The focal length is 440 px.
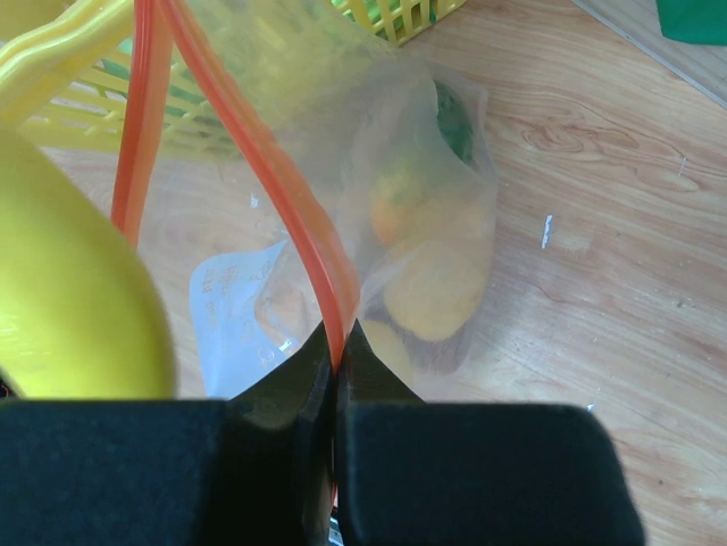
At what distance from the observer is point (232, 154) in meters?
0.407

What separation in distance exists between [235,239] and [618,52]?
0.347 meters

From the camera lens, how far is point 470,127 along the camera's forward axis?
35.2 cm

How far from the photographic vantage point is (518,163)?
347 mm

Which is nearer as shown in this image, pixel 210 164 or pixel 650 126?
pixel 650 126

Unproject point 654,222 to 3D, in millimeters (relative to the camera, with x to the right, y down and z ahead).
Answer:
(219, -35, 325)

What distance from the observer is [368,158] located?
1.199 feet

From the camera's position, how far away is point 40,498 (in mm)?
29

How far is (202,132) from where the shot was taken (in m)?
0.382

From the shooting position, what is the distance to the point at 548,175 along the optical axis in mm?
342

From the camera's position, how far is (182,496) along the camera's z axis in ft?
0.097

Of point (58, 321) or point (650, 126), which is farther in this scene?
point (650, 126)

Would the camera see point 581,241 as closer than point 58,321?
No

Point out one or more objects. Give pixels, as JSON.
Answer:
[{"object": "crinkly clear plastic bag", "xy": [449, 149]}]

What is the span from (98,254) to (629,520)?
9.7 centimetres

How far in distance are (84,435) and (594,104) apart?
0.385 meters

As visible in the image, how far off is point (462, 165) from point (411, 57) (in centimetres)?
10.0

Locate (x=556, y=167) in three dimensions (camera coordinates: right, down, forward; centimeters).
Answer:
(15.2, -7.9, 34.0)
